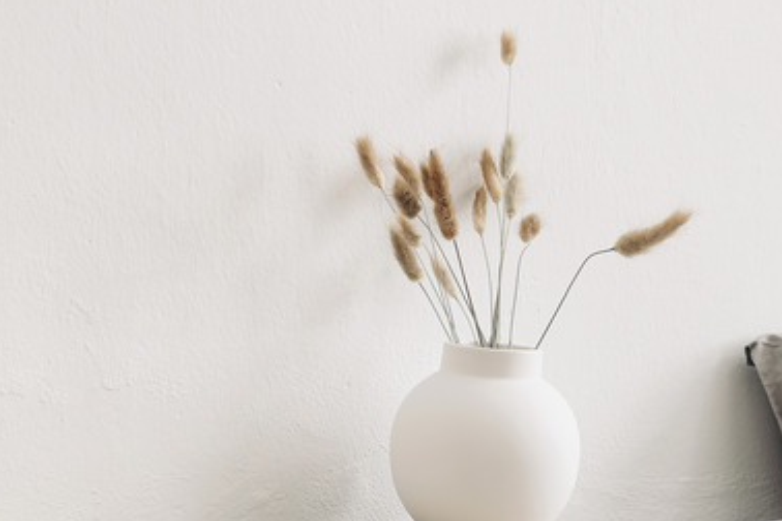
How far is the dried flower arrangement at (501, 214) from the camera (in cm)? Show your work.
Edge pixels: (362, 136), (540, 348)
Real size ≈ 22.2 cm
Size in pixels = √((540 - 362)² + (348 - 136)²) = 277 px
Focal length ≈ 1510 px
Distance = focal length × real size / size in pixels = 1510 × 22.2 / 277 = 121.0 cm
